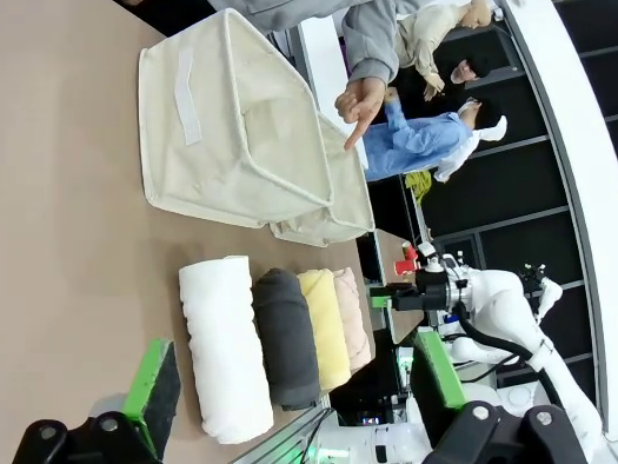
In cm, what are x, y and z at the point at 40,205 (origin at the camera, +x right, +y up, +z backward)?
(-23.4, 2.3, -32.1)

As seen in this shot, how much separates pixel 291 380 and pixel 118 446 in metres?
0.508

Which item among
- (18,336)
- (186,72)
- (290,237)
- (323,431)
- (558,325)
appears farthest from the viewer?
(558,325)

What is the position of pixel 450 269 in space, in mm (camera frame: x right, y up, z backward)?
(309, -81, -897)

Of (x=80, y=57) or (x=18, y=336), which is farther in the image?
(x=80, y=57)

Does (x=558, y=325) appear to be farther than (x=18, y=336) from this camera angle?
Yes

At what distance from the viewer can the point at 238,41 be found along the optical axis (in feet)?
1.708

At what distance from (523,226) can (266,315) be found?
4.292 metres

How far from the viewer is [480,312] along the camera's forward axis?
0.810 metres

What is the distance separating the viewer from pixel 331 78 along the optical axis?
60.47 inches

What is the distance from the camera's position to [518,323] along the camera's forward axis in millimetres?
741

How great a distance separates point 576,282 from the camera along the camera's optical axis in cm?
388.7

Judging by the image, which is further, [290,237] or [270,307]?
[290,237]

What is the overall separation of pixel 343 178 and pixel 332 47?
3.220 feet

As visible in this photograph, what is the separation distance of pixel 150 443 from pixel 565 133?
4588 mm

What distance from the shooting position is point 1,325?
260mm

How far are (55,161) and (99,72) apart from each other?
0.137 metres

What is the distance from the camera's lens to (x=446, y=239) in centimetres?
445.4

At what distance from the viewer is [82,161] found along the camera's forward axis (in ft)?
1.235

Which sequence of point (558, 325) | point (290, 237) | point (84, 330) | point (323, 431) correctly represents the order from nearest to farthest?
point (84, 330) → point (290, 237) → point (323, 431) → point (558, 325)

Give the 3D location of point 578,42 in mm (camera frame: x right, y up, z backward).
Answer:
(2975, 2042, -3686)

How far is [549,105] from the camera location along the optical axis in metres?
3.811

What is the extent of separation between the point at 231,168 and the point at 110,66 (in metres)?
0.199
